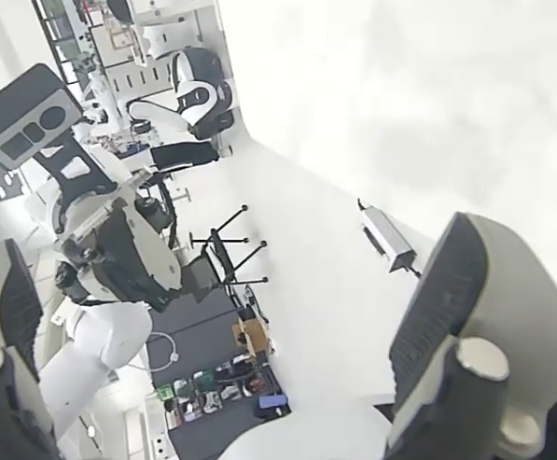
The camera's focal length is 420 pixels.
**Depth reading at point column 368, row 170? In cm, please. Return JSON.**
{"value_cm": 44.4}

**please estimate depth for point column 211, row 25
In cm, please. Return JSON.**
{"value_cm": 283.5}

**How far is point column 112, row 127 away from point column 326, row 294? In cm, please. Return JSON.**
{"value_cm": 185.5}

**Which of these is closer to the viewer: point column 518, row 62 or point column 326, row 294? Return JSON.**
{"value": "point column 518, row 62"}

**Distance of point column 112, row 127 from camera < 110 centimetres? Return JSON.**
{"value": false}

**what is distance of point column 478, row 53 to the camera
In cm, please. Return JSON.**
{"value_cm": 27.5}

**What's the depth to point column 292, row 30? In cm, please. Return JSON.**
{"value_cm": 47.5}

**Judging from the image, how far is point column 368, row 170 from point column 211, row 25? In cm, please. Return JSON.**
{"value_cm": 282.5}

